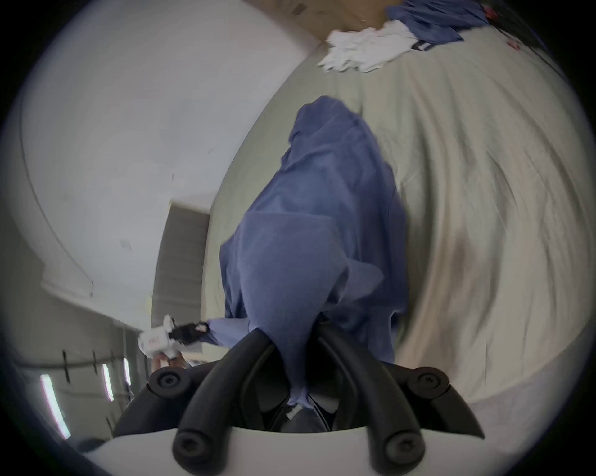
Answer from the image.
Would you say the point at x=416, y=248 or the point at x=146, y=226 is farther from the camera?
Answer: The point at x=146, y=226
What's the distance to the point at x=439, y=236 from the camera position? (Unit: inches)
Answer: Approx. 5.1 inches
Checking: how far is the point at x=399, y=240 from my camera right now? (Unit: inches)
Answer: Approx. 6.1 inches
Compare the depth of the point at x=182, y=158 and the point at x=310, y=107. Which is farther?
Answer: The point at x=182, y=158
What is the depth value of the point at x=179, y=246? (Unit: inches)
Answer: Approx. 44.9 inches
